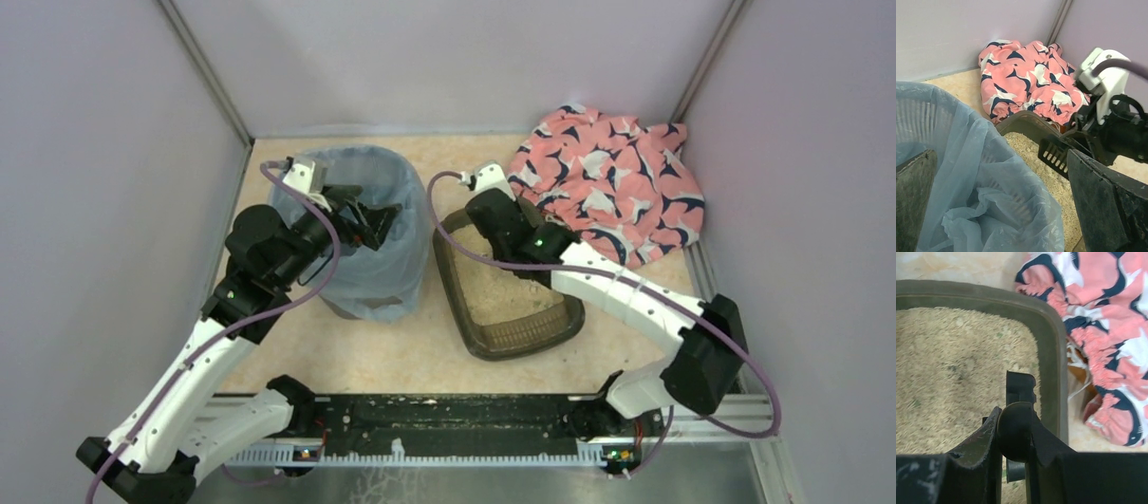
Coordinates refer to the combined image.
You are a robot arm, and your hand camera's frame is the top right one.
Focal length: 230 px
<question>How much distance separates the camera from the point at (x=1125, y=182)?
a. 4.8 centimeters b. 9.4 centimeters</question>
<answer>b</answer>
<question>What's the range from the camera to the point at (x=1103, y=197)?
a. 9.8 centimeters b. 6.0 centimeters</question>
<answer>a</answer>
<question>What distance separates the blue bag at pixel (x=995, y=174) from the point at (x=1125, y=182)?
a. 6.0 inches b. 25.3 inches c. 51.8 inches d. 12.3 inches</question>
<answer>a</answer>
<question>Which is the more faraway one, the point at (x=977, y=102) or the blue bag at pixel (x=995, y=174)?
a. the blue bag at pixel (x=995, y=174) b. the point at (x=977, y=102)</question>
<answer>b</answer>
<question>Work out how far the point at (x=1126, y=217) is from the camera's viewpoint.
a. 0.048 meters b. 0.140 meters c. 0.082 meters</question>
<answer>c</answer>
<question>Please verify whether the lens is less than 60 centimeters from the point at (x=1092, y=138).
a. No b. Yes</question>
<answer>b</answer>
